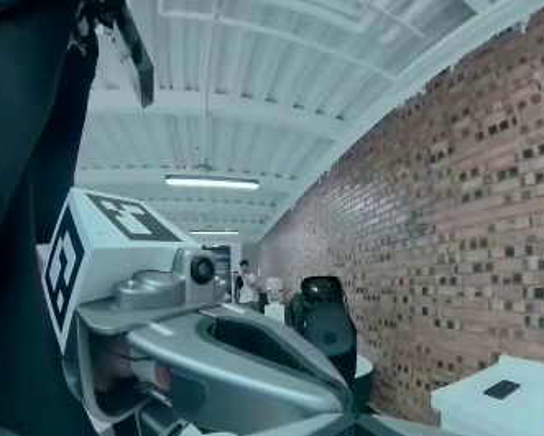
How far apart, point to point, are the surface at 239,403 and the surface at 406,336? -> Approximately 1.56 metres.
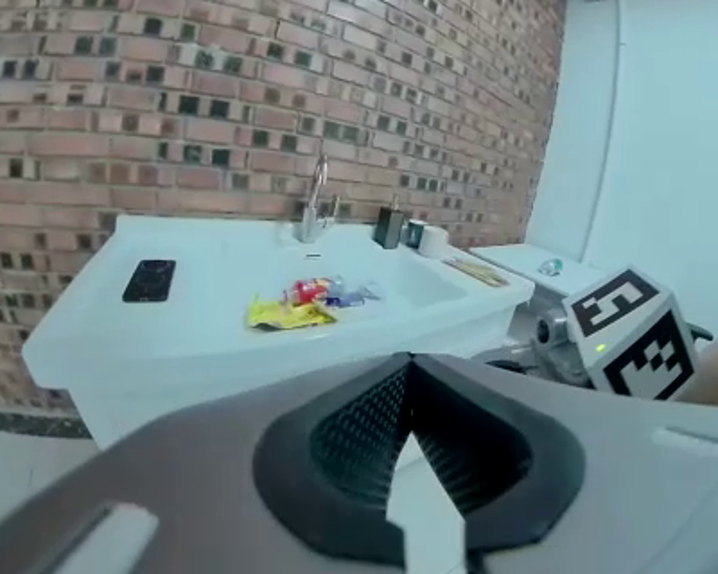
How far apart, point to point, are the surface at 377,234 and the surface at 167,313? -> Approximately 0.63 metres.
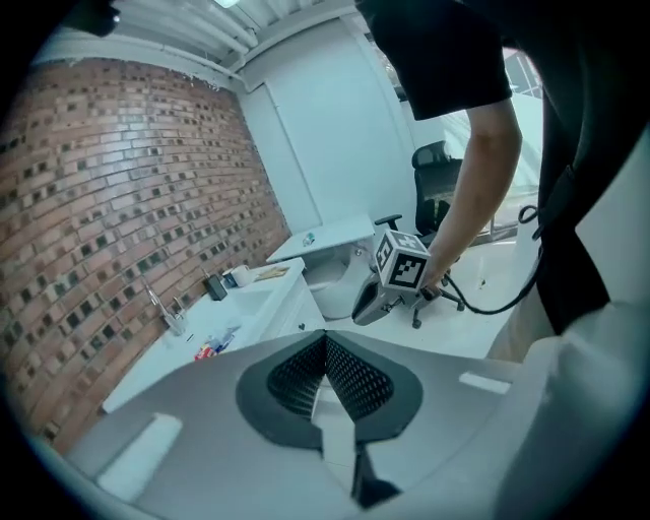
How far apart, point to point, are the surface at 251,210 and the surface at 382,119? -> Approximately 1.36 metres.
